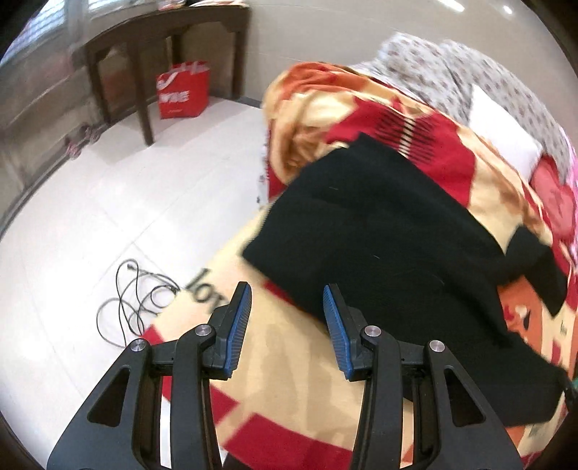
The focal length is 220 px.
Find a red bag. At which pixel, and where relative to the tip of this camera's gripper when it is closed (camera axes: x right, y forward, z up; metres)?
(182, 92), offset (-0.653, 0.952, 0.946)

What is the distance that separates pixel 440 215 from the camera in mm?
185

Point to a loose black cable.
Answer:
(137, 300)

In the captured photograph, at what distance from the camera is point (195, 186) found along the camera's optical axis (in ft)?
2.994

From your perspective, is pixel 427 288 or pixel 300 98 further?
pixel 300 98

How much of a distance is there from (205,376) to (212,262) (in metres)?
0.118

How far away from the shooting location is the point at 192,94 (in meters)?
1.126

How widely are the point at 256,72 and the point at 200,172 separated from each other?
94.6 centimetres

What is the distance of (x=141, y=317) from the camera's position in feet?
1.886

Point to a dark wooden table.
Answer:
(139, 27)

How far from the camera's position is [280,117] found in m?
0.399

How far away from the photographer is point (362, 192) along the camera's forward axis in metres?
0.187

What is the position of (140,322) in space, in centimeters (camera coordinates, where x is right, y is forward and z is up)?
(-46.8, 56.5, -27.4)

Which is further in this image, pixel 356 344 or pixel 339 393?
pixel 339 393

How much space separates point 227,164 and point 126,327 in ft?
2.723

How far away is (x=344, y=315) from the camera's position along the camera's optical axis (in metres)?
0.088

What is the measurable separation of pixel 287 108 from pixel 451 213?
0.345m

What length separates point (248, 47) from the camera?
3.705ft

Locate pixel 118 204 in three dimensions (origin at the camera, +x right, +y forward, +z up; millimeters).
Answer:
(-770, 802, 149)

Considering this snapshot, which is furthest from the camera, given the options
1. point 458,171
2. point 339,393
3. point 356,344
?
point 458,171
